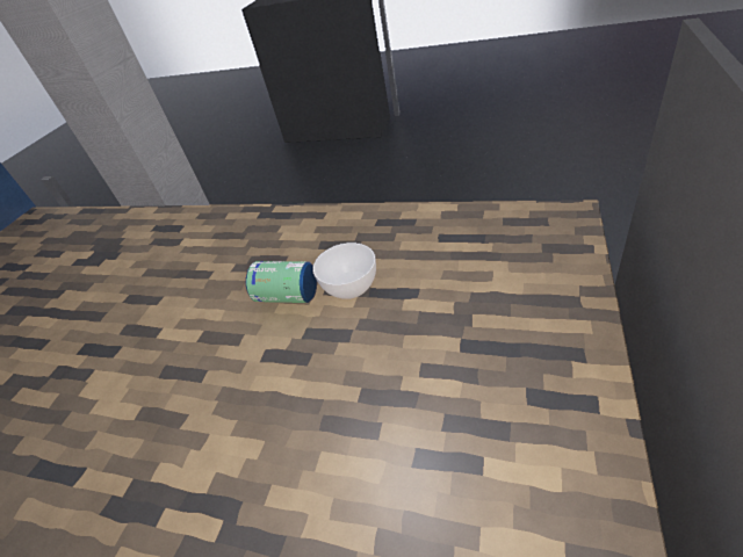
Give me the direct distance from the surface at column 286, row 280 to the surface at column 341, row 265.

12.0 centimeters.

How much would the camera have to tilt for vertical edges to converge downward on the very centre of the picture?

48 degrees.

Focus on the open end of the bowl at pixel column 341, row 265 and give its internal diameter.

10.7 centimeters.

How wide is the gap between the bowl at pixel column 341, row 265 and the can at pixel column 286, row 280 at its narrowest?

0.7 centimeters.

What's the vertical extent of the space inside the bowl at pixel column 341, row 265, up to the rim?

5.3 centimeters.

